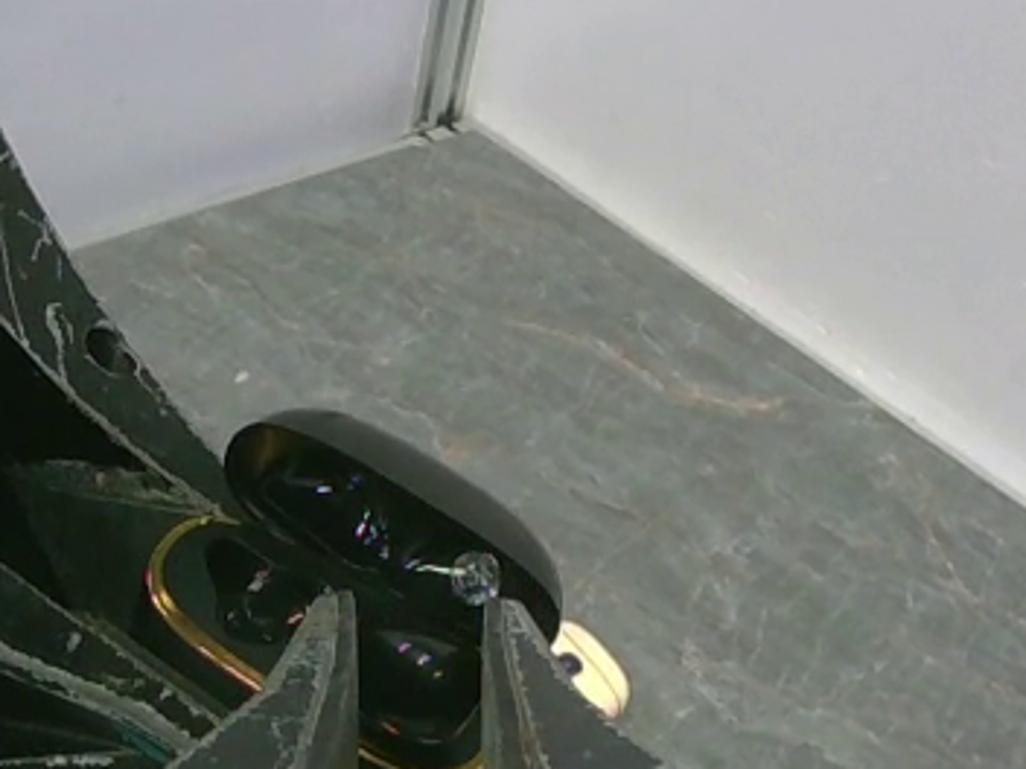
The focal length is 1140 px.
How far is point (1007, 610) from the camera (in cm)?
60.9
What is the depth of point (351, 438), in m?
0.161
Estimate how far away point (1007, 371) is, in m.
0.687
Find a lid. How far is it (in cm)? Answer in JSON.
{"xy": [345, 490], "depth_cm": 15.9}
